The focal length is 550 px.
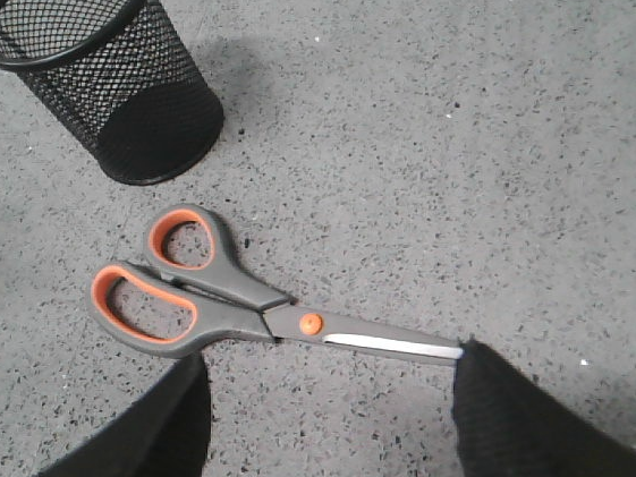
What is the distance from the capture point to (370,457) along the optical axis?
21.9 centimetres

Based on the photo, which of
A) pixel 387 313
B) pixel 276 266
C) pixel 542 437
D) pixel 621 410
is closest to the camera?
pixel 542 437

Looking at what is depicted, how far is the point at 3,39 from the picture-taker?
278 mm

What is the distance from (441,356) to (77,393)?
0.171m

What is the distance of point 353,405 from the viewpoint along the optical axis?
9.11 inches

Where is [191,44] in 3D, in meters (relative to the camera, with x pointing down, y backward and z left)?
(-0.135, -0.393, 0.088)

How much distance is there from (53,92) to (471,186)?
20.6 cm

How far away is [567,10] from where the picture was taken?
317 millimetres

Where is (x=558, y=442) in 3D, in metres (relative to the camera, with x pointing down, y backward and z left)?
(0.028, -0.075, -0.033)

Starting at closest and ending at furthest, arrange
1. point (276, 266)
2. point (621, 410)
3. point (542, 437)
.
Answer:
point (542, 437), point (621, 410), point (276, 266)

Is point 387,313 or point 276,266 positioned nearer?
point 387,313

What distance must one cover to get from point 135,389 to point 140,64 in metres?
0.155

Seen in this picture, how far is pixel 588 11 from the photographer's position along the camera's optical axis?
0.312 metres

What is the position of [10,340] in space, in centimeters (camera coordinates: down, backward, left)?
(5.3, -29.6, 15.9)

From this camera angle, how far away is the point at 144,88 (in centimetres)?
28.5

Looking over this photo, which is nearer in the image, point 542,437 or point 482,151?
point 542,437

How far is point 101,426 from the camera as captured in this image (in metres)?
0.257

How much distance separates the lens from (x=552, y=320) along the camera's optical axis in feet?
0.747

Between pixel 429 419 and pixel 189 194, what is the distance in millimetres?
181

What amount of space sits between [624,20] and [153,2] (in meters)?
0.248

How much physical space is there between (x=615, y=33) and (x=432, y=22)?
4.05 inches

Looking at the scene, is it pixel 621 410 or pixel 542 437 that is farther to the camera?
pixel 621 410

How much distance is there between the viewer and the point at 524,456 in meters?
0.080
